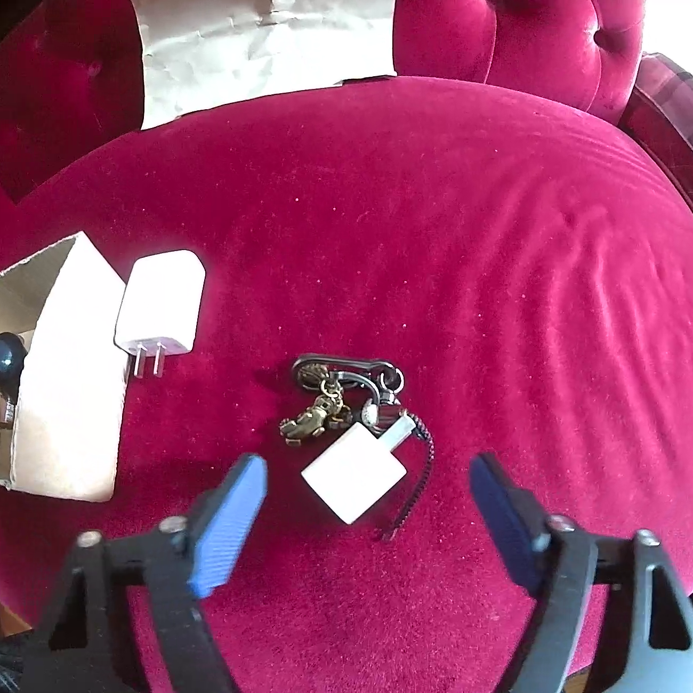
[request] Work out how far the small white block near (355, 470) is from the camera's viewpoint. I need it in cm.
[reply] 11.4cm
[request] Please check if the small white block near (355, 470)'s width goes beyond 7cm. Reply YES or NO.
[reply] NO
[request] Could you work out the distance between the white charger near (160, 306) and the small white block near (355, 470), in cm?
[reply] 12.3cm
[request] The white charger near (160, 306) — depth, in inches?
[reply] 5.5in
